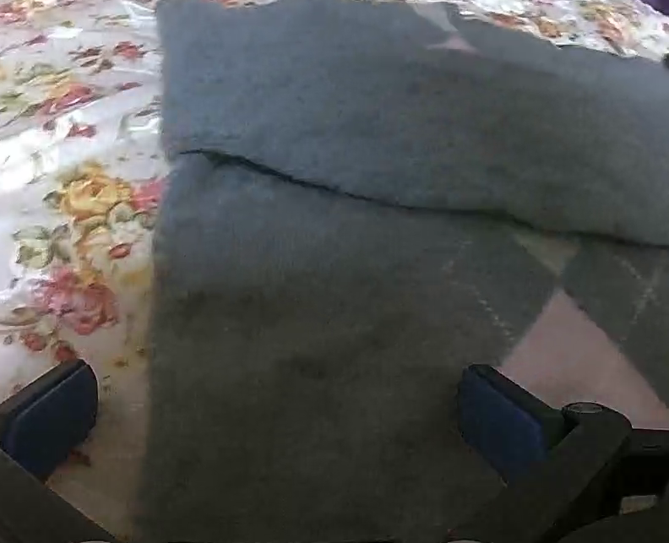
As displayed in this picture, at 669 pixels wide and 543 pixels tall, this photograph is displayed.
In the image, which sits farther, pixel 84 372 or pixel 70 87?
pixel 70 87

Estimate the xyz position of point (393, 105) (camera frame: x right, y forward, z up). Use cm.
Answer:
(2.3, 23.8, 6.4)

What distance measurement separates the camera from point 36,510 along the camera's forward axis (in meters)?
0.068

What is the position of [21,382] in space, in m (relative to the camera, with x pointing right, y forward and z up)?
(-0.073, 0.134, -0.027)

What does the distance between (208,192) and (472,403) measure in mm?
103

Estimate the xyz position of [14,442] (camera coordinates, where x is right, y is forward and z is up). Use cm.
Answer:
(-5.5, 9.8, -3.1)

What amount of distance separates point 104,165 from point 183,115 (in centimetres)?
3.3

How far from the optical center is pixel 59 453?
0.115 meters

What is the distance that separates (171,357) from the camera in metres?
0.148

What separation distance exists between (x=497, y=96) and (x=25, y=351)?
0.215 m

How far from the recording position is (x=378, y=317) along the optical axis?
0.545 feet

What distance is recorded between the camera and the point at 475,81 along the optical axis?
0.271 metres

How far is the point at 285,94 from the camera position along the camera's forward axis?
0.228 m

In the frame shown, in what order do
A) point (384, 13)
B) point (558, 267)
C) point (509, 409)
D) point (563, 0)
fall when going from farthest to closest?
point (563, 0), point (384, 13), point (558, 267), point (509, 409)

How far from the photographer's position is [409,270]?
0.591ft

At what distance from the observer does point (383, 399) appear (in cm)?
14.7

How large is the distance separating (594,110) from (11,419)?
270mm

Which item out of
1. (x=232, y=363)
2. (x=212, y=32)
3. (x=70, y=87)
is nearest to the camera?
(x=232, y=363)

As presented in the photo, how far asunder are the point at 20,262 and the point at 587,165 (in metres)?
0.205

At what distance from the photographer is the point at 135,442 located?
0.427 ft

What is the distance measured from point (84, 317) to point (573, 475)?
12.6 centimetres

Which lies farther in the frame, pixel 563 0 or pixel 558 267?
pixel 563 0

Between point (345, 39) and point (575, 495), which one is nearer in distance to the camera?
point (575, 495)
